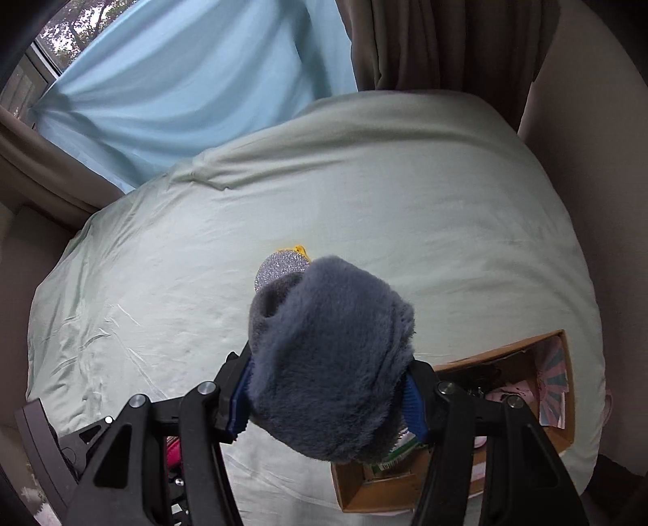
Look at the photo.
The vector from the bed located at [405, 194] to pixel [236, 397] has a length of 16.7 inches.
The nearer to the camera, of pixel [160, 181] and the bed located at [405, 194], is the bed located at [405, 194].
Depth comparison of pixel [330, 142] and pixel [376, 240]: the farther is pixel [330, 142].
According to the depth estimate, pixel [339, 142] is 18.6 inches from the camera.
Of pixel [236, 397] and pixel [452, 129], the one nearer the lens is pixel [236, 397].
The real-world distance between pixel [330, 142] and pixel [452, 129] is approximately 10.8 inches.
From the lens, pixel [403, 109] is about 17.6 inches away.
